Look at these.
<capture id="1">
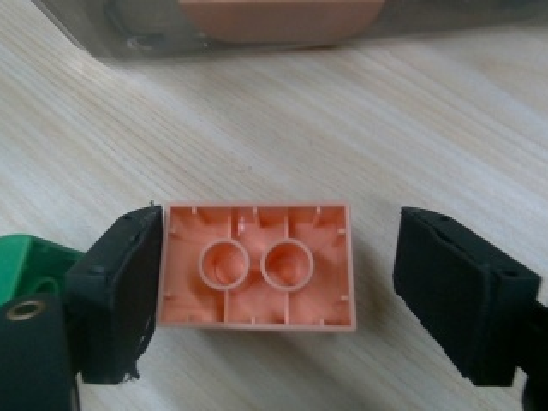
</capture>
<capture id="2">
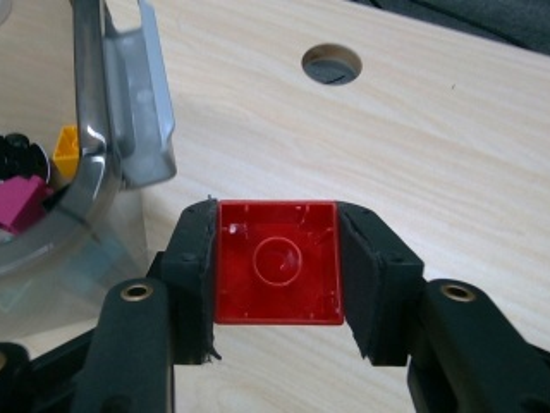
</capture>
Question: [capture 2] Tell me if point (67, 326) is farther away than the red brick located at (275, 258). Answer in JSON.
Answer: {"estimate": true}

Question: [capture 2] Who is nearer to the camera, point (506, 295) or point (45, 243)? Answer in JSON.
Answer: {"estimate": "point (45, 243)"}

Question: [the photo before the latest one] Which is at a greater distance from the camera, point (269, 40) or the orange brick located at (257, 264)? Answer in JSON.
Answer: {"estimate": "point (269, 40)"}

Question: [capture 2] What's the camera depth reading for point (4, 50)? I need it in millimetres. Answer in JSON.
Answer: {"estimate_mm": 313}

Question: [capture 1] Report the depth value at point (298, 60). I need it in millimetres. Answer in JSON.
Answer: {"estimate_mm": 138}

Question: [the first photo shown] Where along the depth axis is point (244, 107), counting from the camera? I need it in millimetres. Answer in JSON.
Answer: {"estimate_mm": 133}

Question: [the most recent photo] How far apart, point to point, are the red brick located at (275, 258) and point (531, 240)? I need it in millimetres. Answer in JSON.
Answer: {"estimate_mm": 223}

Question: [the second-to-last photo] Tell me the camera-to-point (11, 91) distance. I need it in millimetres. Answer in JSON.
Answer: {"estimate_mm": 139}

